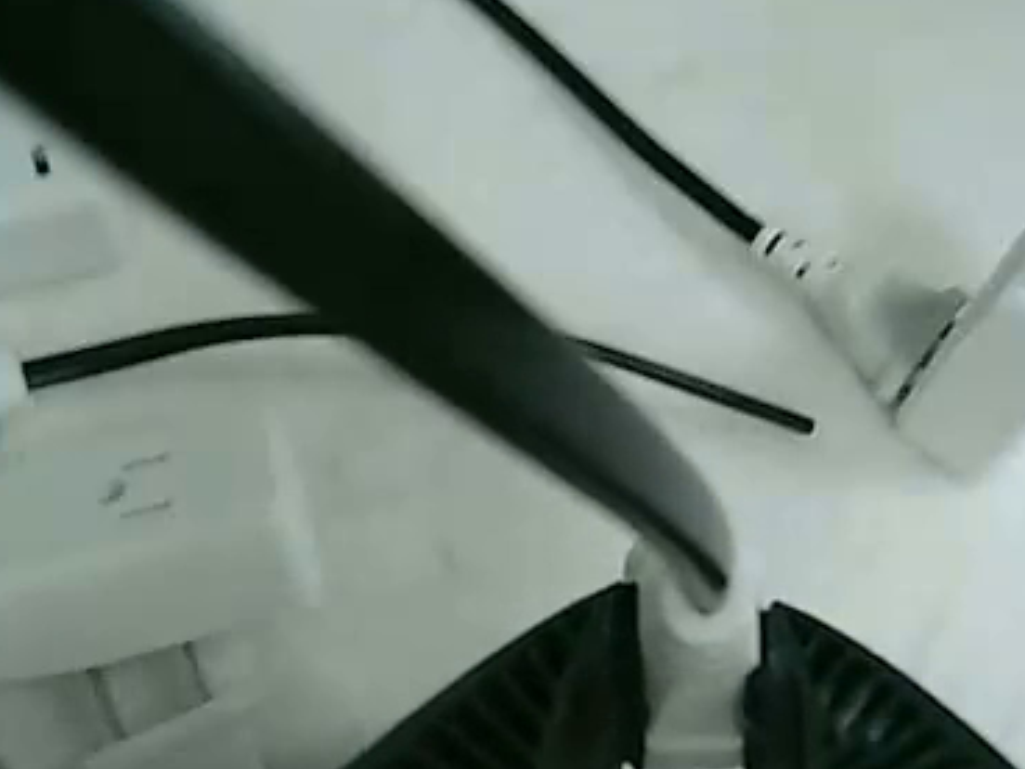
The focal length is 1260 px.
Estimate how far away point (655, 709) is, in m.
0.129
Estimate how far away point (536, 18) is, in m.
0.262
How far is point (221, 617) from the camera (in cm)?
18.0
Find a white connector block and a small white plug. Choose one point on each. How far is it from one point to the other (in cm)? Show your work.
White connector block: at (973, 355), depth ≈ 20.2 cm
Small white plug: at (689, 697), depth ≈ 12.6 cm
Offset in the image plane ≈ 5.9 cm
Depth offset = 20.2 - 12.6 = 7.6 cm
Total distance = sqrt(offset in the image plane^2 + depth offset^2) = sqrt(5.9^2 + 7.6^2) = 9.6 cm
